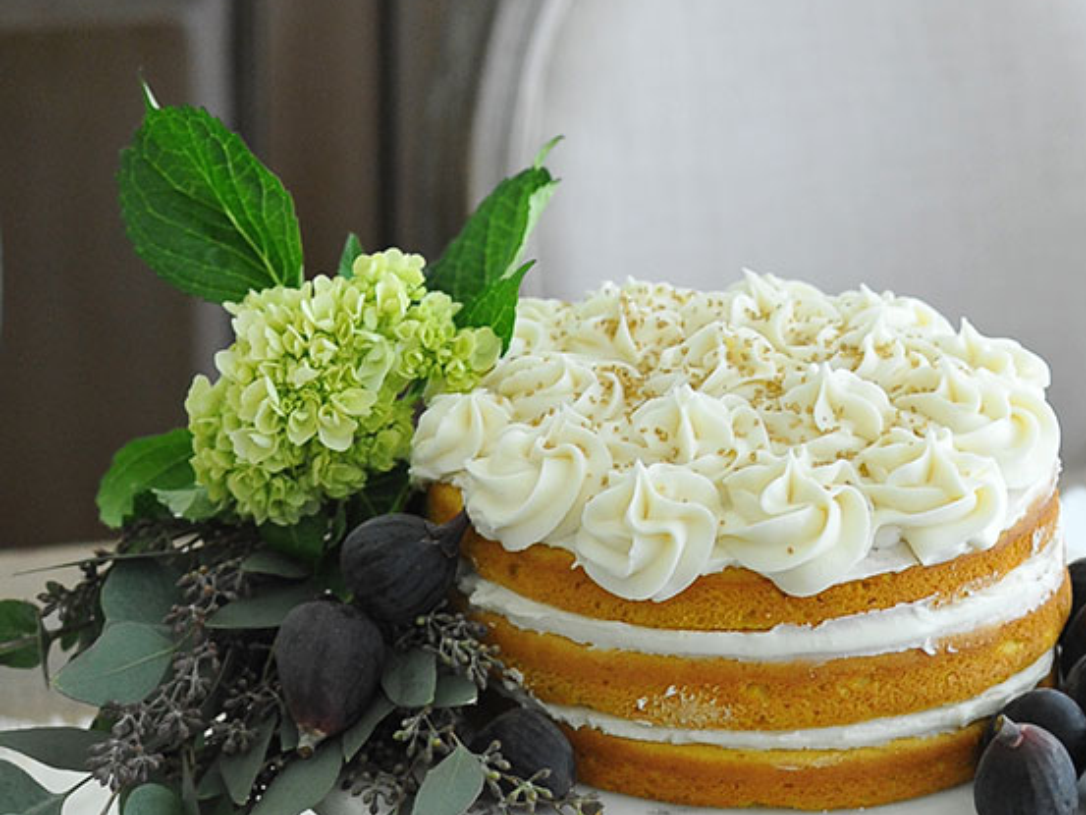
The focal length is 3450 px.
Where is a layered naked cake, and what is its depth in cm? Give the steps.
Location: (760, 535)
Opposite edges: (411, 464), (1065, 599)
Size in the image = √((1065 − 411)² + (599 − 464)²) = 668 px
Actual size ≈ 22.1 cm
Depth = focal length × actual size / size in the image = 3450 × 22.1 / 668 = 114.1 cm
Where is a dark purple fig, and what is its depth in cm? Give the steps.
Location: (328, 664)
Opposite edges: (323, 739), (332, 597)
Size in the image = √((332 − 323)² + (739 − 597)²) = 142 px
Actual size ≈ 4.6 cm
Depth = focal length × actual size / size in the image = 3450 × 4.6 / 142 = 111.8 cm
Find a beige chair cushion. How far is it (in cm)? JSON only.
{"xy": [859, 93], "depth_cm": 206.7}
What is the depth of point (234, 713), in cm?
115.4
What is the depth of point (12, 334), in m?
2.55
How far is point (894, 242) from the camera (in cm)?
210.3
